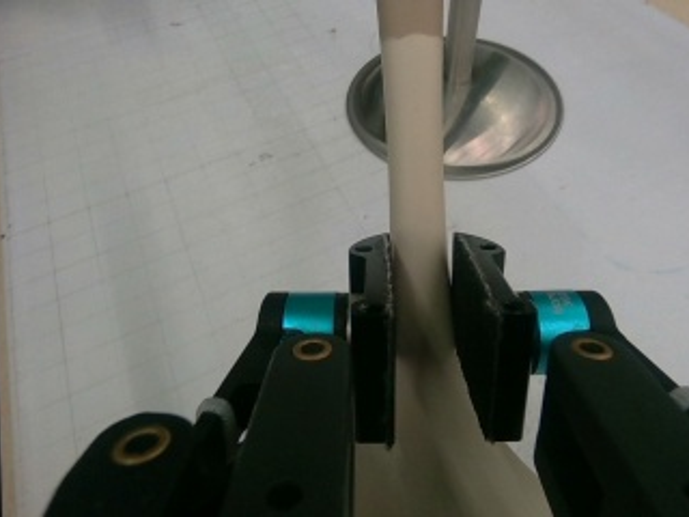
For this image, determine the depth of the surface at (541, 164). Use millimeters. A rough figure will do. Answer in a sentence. It's about 280 millimeters away.
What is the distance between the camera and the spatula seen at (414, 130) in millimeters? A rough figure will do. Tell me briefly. Somewhere near 91 millimeters.
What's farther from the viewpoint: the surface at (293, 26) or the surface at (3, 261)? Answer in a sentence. The surface at (293, 26) is deeper.
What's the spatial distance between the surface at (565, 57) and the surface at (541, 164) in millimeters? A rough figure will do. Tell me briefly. Estimated: 117 millimeters.
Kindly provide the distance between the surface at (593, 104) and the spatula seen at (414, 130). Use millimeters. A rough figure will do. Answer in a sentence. It comes to 277 millimeters.
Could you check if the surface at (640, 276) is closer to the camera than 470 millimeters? yes
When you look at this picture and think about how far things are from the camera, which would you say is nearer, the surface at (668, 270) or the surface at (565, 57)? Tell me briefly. The surface at (668, 270), it seems.
